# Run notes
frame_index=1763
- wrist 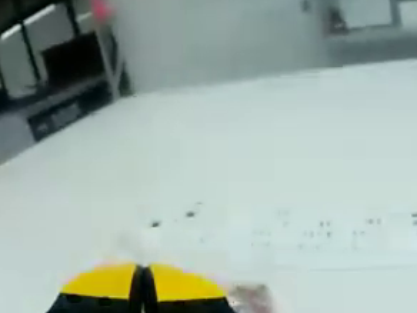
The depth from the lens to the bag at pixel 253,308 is 175 millimetres.
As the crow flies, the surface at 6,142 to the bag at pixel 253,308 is 2207 millimetres.
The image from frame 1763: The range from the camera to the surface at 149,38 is 2339 millimetres.
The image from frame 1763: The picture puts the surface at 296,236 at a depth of 230 millimetres.
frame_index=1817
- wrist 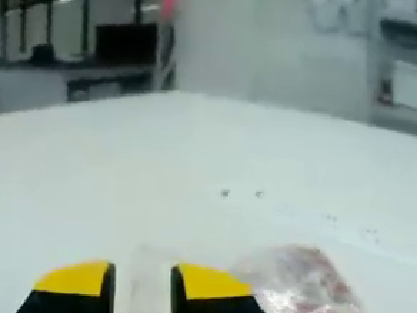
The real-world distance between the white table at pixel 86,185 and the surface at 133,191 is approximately 49 millimetres.
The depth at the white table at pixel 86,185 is 284 millimetres.
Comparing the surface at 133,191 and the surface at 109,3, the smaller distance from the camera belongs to the surface at 133,191.
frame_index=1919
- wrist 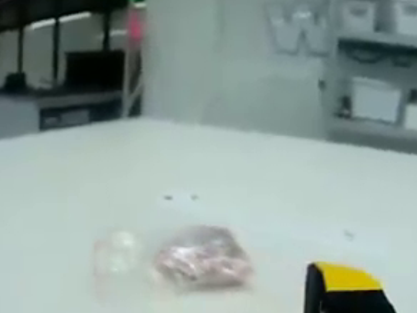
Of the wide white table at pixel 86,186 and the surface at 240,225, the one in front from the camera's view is the surface at 240,225.
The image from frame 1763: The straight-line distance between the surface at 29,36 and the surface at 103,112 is 3480 millimetres.
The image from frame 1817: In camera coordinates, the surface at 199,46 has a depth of 2464 millimetres.
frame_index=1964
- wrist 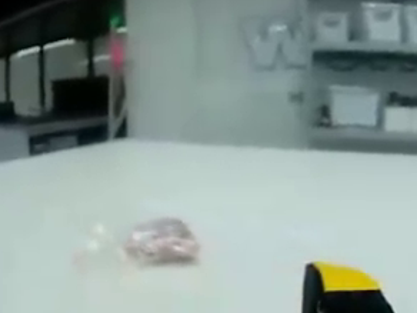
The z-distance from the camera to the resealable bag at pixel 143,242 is 292 millimetres.
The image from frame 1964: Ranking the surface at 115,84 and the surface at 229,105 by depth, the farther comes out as the surface at 115,84.
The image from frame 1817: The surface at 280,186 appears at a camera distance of 337 millimetres.
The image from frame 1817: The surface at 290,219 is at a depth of 269 millimetres.
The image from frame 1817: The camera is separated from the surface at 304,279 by 151 millimetres.
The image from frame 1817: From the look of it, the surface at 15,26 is 3981 millimetres from the camera.
